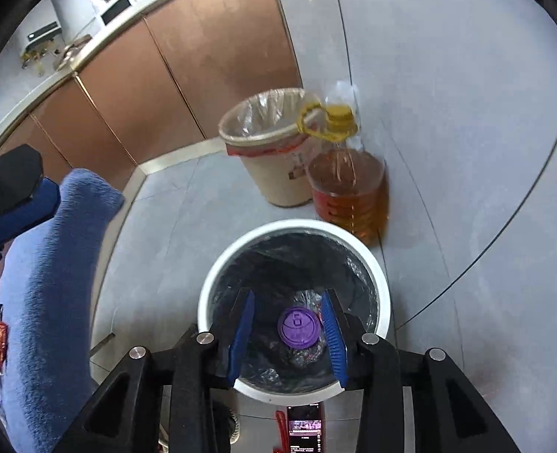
Operator: Camera-wise, the point at column 343, row 343 or the point at column 173, row 66, which is closer?
Robot: the point at column 343, row 343
Operator: How far back from the lens is the purple cup lid at column 299, row 327?
Robot: 39.9 cm
Operator: Find the large oil bottle. Give the pixel, then the depth in cm.
Robot: column 351, row 191, 38.4 cm
Operator: How distant is the point at column 346, row 360 from the point at column 141, row 115?
Robot: 107.2 cm
